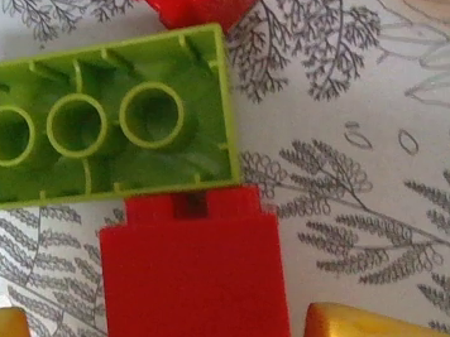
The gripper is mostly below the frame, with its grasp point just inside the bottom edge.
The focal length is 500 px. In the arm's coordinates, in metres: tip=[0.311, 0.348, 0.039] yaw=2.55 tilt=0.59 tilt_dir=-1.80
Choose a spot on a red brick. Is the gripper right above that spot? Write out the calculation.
Red brick: pixel (196, 319)
Going straight down, the gripper lands at: (167, 330)
Offset right in the picture ≈ 0.007 m
Offset up in the picture ≈ 0.004 m
Picture right, in the arm's axes = (cos(yaw), sin(yaw)) = (cos(2.55), sin(2.55)) = (-0.830, 0.558)
Picture up, in the arm's axes = (-sin(yaw), cos(yaw)) = (-0.558, -0.830)
Move = offset right × picture right + offset up × picture up = 0.007 × (-0.830, 0.558) + 0.004 × (-0.558, -0.830) = (-0.008, 0.001) m
Goal = tip + move = (0.311, 0.348) + (-0.008, 0.001) = (0.303, 0.349) m
Distance to move = √((-0.008)² + 0.001²) = 0.008 m
Lined up (within 0.02 m)? 0.008 < 0.02, so yes
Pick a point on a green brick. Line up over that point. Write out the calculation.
Green brick: pixel (85, 118)
Going straight down, the gripper lands at: (167, 330)
Offset right in the picture ≈ -0.022 m
Offset up in the picture ≈ 0.044 m
Picture right, in the arm's axes = (cos(yaw), sin(yaw)) = (cos(2.55), sin(2.55)) = (-0.830, 0.558)
Picture up, in the arm's axes = (-sin(yaw), cos(yaw)) = (-0.558, -0.830)
Move = offset right × picture right + offset up × picture up = -0.022 × (-0.830, 0.558) + 0.044 × (-0.558, -0.830) = (-0.006, -0.049) m
Goal = tip + move = (0.311, 0.348) + (-0.006, -0.049) = (0.305, 0.299) m
Distance to move = √((-0.006)² + (-0.049)²) = 0.049 m
Lined up before moving (within 0.02 m)? 0.049 ≥ 0.02, so no
